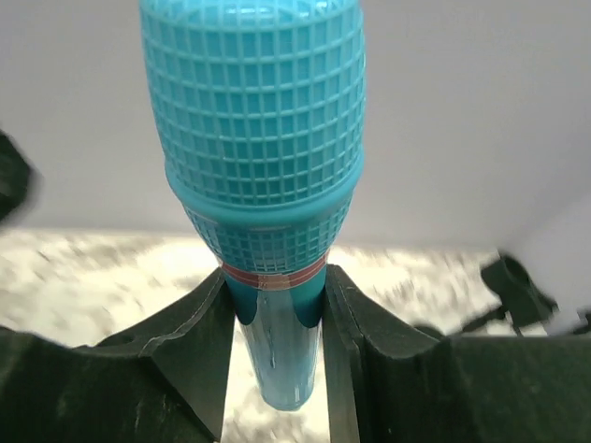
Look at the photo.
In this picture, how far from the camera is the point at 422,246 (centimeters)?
It's about 80.3 cm away.
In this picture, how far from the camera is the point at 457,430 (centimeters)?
3.5 cm or so.
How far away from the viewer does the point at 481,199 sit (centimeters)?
Depth: 69.8 cm.
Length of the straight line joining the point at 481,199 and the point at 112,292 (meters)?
Approximately 0.662 m.
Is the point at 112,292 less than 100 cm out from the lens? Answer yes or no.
Yes.
